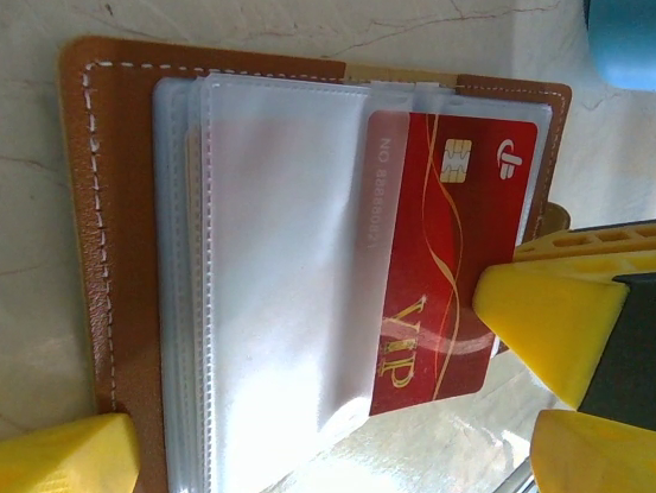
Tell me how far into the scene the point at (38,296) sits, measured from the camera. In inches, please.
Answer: 3.0
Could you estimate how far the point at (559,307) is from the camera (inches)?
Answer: 4.6
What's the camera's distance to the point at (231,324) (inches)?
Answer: 3.5
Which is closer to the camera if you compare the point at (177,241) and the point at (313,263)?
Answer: point at (177,241)
